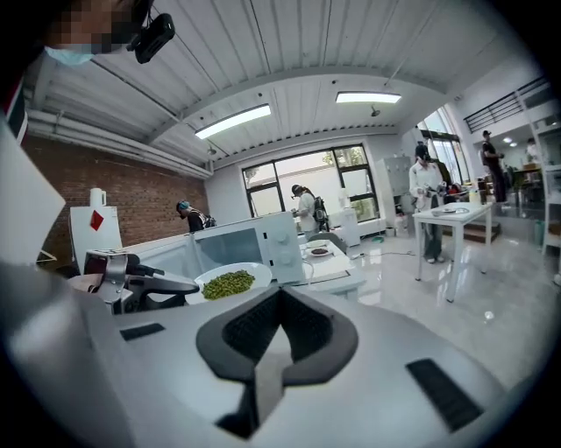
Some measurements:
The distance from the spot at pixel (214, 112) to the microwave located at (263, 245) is 2.29 m.
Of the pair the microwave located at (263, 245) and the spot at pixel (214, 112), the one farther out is the spot at pixel (214, 112).
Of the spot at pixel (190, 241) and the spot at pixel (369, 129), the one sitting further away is the spot at pixel (369, 129).
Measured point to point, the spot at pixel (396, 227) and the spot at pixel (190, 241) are 3.26 m apart.
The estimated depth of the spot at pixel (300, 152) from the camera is 3.14 m.
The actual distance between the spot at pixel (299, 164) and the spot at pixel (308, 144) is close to 0.54 m.
